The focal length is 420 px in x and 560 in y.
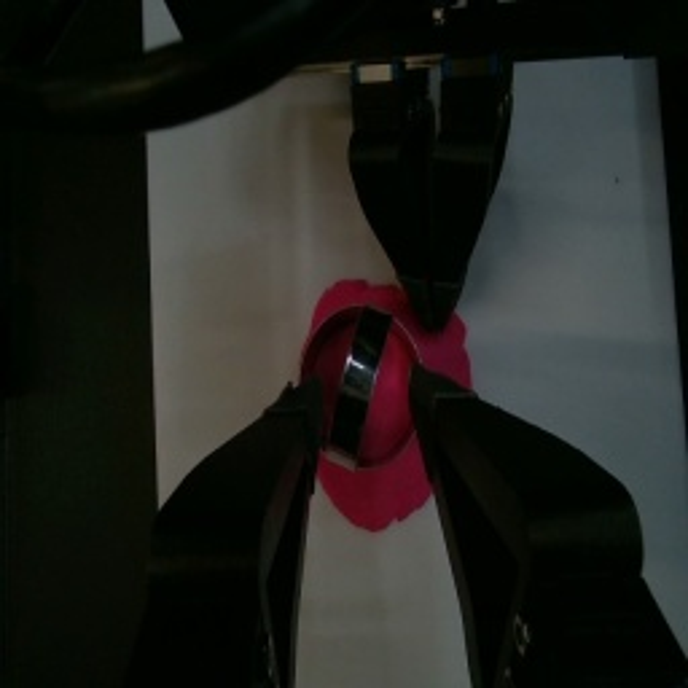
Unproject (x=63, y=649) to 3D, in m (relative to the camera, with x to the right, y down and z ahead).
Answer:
(-0.159, 0.130, 0.237)

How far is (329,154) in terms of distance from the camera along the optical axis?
0.745 ft

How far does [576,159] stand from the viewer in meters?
0.214

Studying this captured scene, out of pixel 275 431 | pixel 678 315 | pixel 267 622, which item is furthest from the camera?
pixel 678 315

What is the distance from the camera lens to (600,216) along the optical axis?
0.212 metres

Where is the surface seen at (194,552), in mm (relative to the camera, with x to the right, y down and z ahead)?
(-25, 26, 70)

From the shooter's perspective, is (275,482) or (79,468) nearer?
(275,482)

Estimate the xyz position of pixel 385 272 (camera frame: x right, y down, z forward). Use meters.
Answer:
(0.022, -0.028, 0.223)

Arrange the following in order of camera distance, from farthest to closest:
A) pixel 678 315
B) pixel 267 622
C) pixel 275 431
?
pixel 678 315 > pixel 275 431 > pixel 267 622

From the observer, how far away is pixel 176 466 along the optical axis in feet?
0.762

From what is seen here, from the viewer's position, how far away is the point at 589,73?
215mm

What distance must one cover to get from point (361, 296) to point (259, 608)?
0.161 m

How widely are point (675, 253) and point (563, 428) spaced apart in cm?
8.6

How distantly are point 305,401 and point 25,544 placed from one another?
0.737 ft

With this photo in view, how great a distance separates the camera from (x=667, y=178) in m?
0.210

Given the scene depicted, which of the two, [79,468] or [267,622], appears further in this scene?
[79,468]

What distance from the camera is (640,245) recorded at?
0.688ft

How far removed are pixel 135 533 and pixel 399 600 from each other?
0.484 feet

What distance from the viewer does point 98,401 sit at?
0.239 m

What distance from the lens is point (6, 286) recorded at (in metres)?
0.247

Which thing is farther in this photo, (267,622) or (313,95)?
(313,95)

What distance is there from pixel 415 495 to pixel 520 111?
159mm

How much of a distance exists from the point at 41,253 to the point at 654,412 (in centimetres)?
34.1
